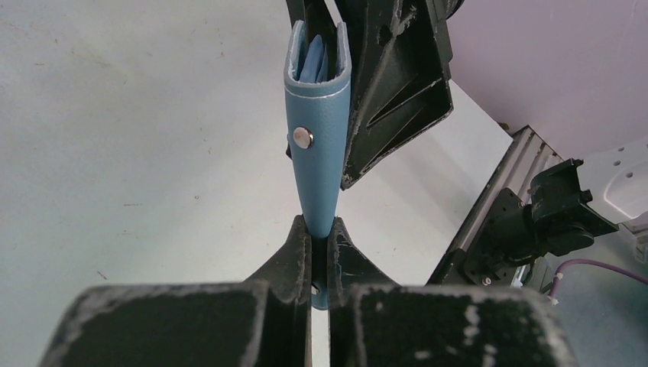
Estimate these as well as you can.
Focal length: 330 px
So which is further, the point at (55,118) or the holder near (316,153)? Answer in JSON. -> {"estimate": "point at (55,118)"}
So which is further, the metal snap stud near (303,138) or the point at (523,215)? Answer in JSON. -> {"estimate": "point at (523,215)"}
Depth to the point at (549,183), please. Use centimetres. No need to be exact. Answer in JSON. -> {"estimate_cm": 39}
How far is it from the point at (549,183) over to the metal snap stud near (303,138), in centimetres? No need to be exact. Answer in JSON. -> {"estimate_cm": 40}
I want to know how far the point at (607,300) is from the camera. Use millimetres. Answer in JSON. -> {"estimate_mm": 512}
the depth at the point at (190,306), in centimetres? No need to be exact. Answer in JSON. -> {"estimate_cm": 3}
